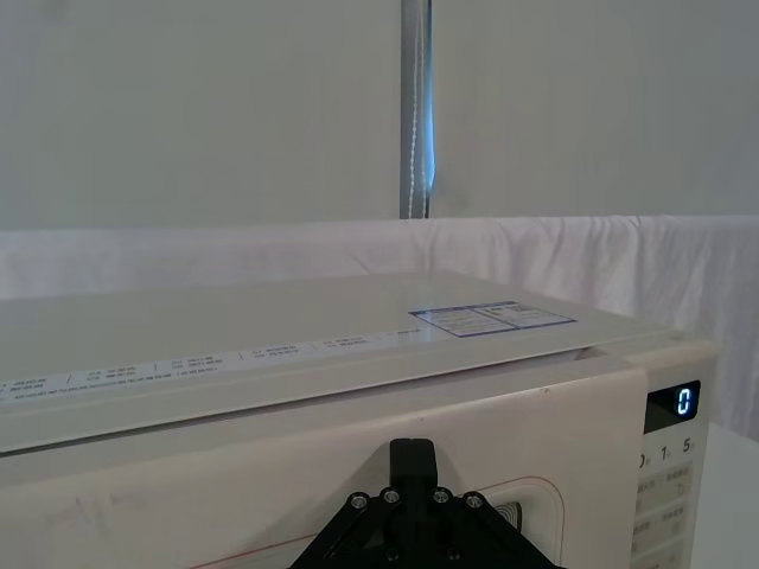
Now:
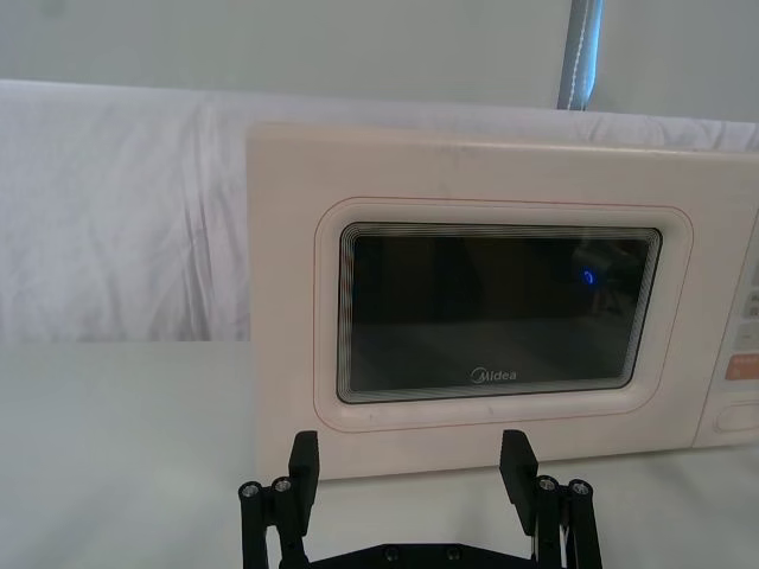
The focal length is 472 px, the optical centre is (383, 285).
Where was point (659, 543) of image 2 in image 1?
out of view
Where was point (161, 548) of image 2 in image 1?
out of view
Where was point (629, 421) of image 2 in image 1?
out of view
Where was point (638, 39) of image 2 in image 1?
[471, 128]
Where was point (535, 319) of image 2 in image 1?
out of view
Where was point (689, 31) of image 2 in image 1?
[517, 120]
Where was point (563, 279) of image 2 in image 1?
out of view
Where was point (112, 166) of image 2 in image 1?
out of view
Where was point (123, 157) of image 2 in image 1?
out of view
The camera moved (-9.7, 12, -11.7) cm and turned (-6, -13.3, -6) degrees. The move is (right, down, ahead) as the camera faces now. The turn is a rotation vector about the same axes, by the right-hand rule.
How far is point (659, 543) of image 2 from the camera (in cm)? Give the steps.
In image 1: out of view, so can't triangulate
Depth ≈ 30.6 cm
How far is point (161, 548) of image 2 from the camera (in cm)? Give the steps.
In image 1: out of view, so can't triangulate
Depth ≈ 29.6 cm
